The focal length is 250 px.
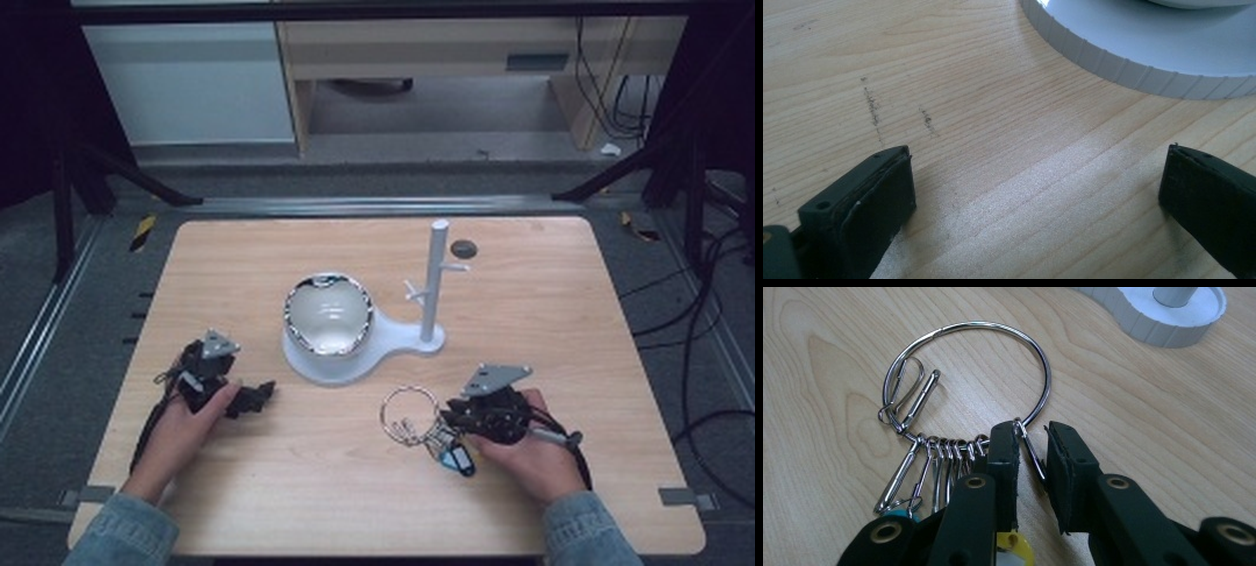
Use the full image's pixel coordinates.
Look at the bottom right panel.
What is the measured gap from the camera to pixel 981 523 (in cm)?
5.4

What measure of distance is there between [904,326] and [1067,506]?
0.144m

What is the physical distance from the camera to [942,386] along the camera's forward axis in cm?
13.5

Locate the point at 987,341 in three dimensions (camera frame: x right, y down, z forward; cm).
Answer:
(-1.2, -5.0, 15.0)

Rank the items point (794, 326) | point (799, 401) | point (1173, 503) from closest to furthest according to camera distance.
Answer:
point (1173, 503) → point (799, 401) → point (794, 326)

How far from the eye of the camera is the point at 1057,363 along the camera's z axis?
0.465 ft

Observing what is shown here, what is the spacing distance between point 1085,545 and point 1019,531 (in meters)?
0.027

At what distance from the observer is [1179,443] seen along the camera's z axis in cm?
11.9

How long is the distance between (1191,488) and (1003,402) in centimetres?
9.4

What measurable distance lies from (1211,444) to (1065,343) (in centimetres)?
9.0

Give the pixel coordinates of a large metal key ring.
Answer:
(966,326)

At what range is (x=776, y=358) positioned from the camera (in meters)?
0.145

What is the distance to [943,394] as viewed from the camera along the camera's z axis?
13.3 cm

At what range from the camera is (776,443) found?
0.396 feet

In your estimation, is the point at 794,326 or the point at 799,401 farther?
the point at 794,326

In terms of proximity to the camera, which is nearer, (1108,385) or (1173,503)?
(1173,503)

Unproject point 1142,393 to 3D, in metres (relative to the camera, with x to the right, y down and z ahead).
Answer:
(0.070, -0.017, 0.132)

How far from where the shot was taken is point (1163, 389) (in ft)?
0.437
